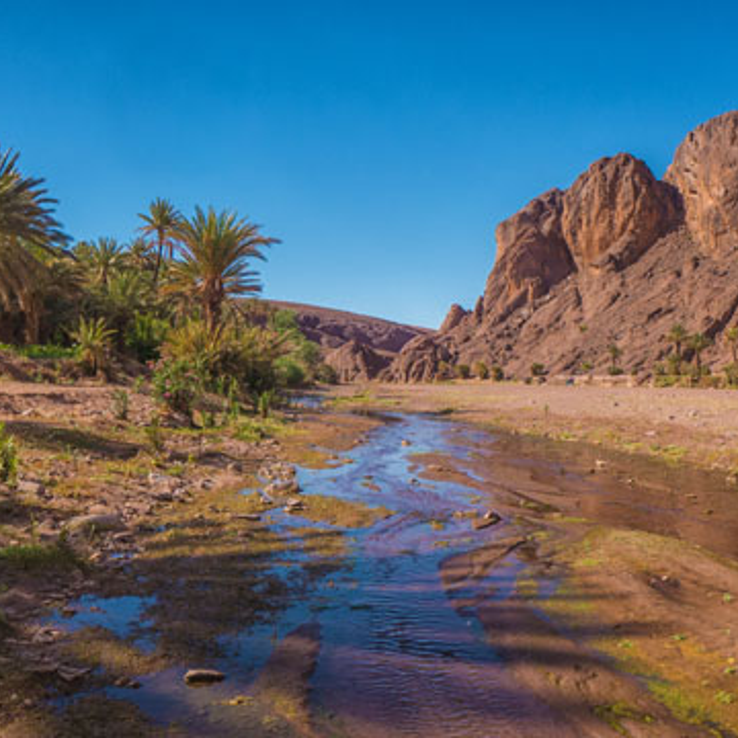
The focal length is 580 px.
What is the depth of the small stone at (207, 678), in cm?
408.0
